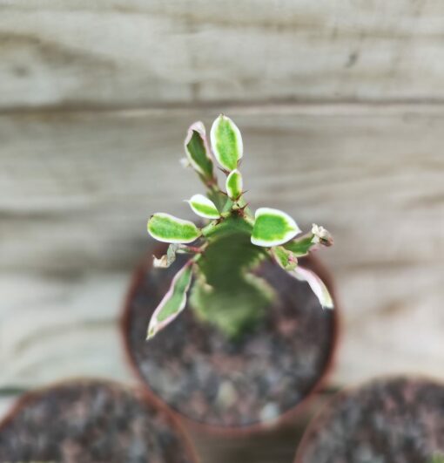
> If I'm looking through this camera, how far away is the potted plant @ (229, 301)? Use mm. Format: JSON
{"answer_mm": 396}
> If I'm looking through this camera, how far away is the variegated euphorbia plant @ (228, 241)? Use mm. Format: JSON
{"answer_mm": 336}
> If I'm looking through this camera, how far away is the brown plastic pot @ (187, 314)? Use mm. Format: JSON
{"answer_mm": 431}
